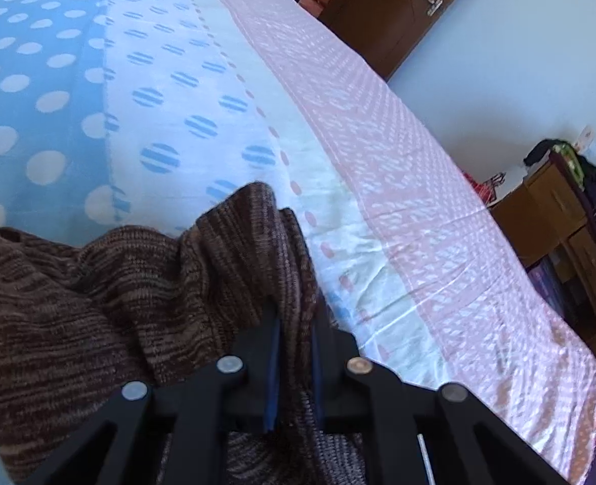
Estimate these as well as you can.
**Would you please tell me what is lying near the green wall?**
The wall is pale blue, not green.

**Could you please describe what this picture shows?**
A dark two-jawed gripper is holding a piece of knitted fabric over a bed with a patterned sheet, with furniture and a pale wall in the background.

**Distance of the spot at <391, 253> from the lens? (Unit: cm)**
It's roughly 29.1 cm from the lens.

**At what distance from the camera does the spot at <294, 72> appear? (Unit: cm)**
40.7 cm from the camera.

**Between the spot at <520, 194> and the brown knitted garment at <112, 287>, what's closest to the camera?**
The brown knitted garment at <112, 287> is closest.

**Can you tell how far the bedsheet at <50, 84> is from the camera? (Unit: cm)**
Roughly 17.9 cm.

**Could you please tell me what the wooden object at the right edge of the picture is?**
It is a piece of wooden furniture that looks like a desk with drawers.

